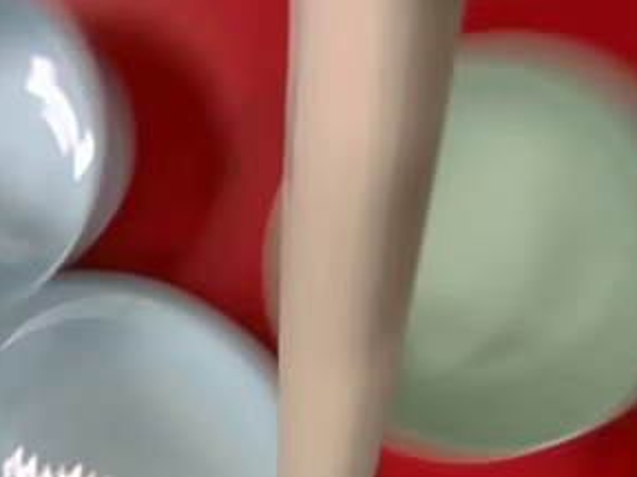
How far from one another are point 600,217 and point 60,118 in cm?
19.7

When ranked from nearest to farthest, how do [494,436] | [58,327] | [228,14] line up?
[494,436] → [228,14] → [58,327]

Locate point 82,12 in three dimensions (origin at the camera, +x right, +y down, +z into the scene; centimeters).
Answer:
(-8.7, -8.3, 26.9)

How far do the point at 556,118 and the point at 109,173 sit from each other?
153mm

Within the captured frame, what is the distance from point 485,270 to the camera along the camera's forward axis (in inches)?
9.74

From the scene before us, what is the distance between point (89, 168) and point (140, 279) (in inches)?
1.80

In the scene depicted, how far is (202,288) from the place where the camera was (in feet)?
0.884

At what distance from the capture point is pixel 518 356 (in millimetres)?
248

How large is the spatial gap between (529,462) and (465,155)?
0.111 meters

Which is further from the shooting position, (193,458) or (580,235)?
(193,458)

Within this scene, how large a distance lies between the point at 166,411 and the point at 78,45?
143mm

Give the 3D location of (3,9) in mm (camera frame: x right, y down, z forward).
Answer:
(-118, -85, 270)

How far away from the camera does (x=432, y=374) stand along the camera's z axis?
0.832ft

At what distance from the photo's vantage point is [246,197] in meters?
0.263

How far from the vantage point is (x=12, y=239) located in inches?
11.09

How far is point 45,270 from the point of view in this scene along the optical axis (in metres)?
0.257

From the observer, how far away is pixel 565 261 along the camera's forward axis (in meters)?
0.242

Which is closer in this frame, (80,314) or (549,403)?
(549,403)

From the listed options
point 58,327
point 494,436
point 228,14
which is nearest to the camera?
point 494,436

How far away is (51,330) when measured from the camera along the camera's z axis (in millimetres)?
283

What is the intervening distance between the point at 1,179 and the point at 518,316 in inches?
7.99

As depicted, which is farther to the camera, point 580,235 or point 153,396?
point 153,396

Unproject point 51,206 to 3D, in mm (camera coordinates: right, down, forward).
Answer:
(-103, -12, 277)
